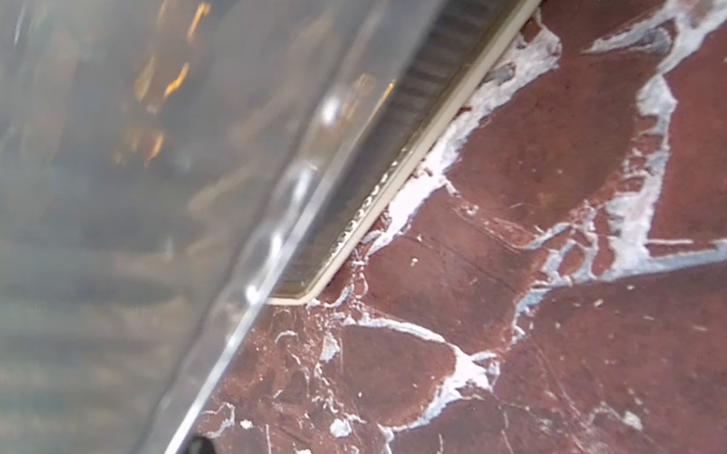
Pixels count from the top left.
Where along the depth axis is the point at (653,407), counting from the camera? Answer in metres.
0.210 metres
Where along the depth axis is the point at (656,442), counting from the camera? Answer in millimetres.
210 millimetres
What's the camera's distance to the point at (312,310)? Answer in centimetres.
31.0 centimetres
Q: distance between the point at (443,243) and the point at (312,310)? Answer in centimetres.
8.2 centimetres
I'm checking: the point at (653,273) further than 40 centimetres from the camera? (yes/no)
no
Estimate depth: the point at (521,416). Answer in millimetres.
236 millimetres
